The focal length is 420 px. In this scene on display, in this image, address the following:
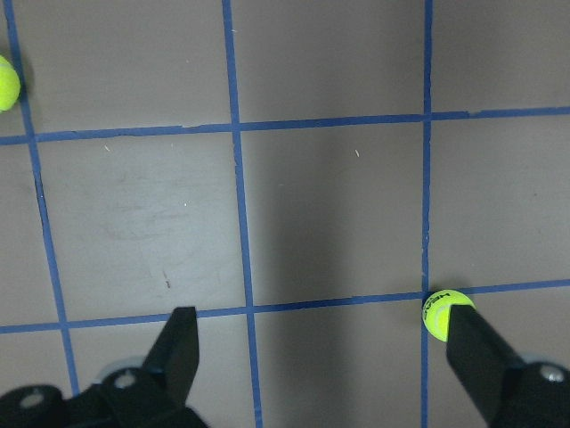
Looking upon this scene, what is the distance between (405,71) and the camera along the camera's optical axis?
51.0 centimetres

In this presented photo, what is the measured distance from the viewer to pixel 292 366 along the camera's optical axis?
57.2cm

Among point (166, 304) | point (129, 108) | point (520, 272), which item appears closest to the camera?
point (129, 108)

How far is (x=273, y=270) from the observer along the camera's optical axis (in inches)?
21.39

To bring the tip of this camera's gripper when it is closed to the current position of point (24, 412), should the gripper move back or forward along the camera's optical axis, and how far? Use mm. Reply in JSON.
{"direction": "back", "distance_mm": 72}

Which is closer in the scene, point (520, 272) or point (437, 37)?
point (437, 37)

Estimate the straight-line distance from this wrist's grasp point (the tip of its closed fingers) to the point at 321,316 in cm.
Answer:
41.5

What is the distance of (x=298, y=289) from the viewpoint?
551 mm

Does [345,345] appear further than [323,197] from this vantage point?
Yes

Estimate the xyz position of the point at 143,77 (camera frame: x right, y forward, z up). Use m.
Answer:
(-0.173, 0.484, 0.158)

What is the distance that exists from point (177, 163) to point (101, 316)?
221 millimetres

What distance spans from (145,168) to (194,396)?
314 millimetres

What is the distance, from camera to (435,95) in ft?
1.703

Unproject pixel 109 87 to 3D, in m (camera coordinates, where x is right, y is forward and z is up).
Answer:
(-0.213, 0.482, 0.145)

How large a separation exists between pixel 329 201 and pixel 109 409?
0.455m

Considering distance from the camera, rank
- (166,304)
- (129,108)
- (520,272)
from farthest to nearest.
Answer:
(520,272) > (166,304) > (129,108)

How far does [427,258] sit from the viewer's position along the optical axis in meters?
0.559

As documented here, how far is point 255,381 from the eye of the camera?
57.1 cm

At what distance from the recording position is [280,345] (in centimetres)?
56.4

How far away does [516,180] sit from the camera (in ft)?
1.806

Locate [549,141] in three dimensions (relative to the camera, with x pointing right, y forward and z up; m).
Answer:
(0.338, 0.545, 0.094)

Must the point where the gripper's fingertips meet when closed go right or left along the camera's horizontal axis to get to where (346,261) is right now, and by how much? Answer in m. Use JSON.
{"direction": "right", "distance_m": 0.059}

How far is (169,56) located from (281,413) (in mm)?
490

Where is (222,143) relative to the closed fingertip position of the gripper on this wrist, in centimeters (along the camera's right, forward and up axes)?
(-9.7, 34.7, 12.3)

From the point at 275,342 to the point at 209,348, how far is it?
0.088 metres

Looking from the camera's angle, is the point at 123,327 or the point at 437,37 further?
the point at 123,327

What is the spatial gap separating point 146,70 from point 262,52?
0.136m
